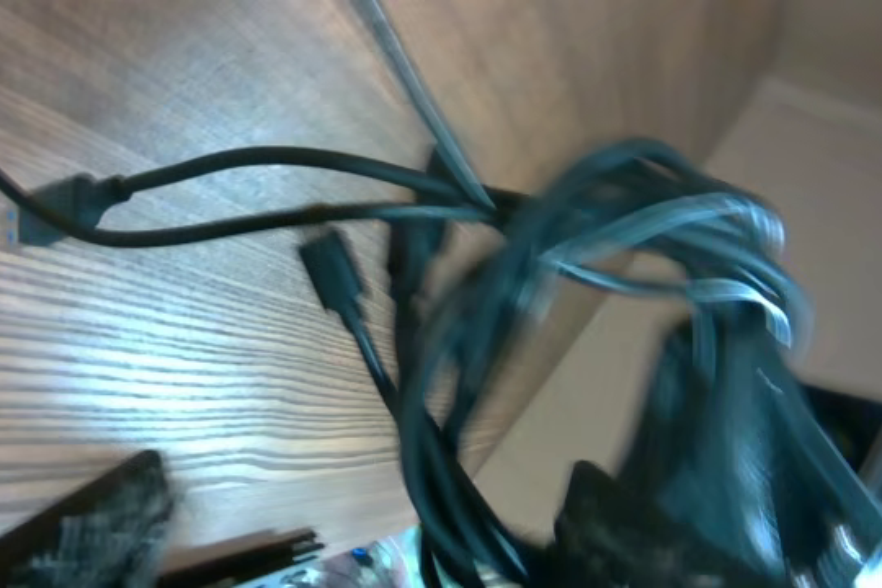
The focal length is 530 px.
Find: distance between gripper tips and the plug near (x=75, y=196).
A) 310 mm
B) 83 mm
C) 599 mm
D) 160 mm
D
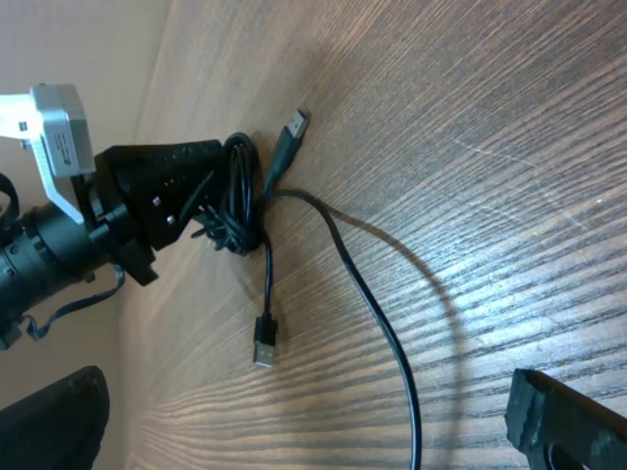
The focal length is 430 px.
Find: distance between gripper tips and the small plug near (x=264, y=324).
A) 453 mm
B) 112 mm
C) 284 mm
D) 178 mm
D
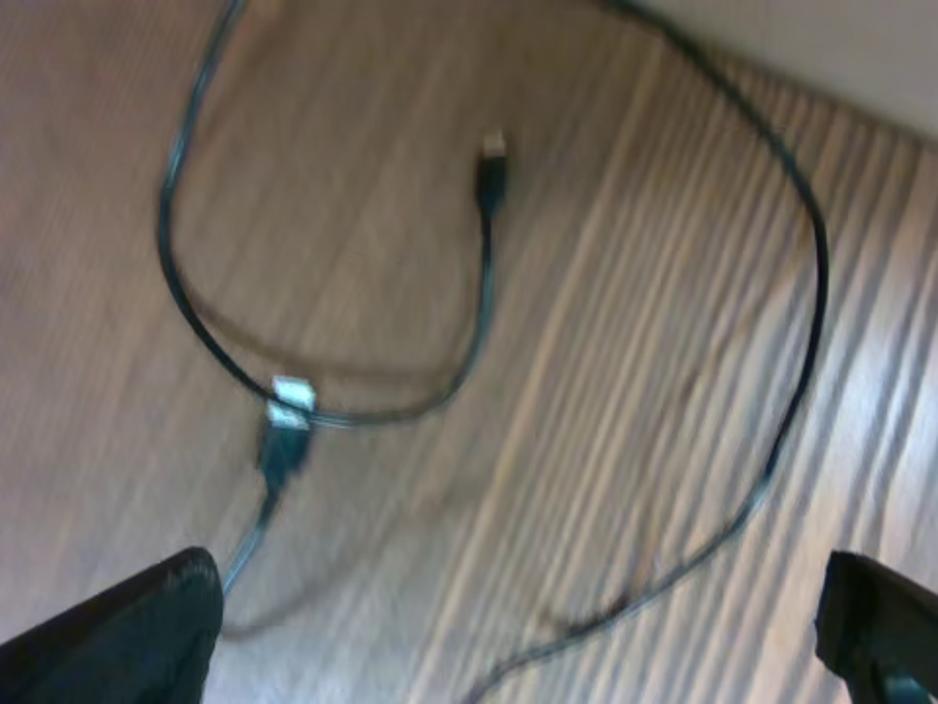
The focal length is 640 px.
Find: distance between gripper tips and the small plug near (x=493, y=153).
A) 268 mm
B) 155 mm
B
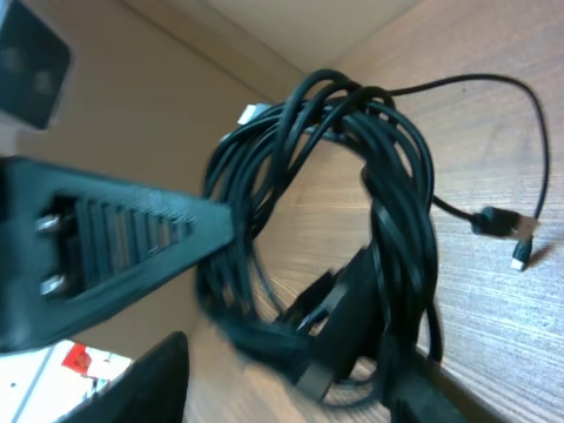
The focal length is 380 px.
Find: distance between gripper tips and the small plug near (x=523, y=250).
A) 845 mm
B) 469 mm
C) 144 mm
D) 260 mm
D
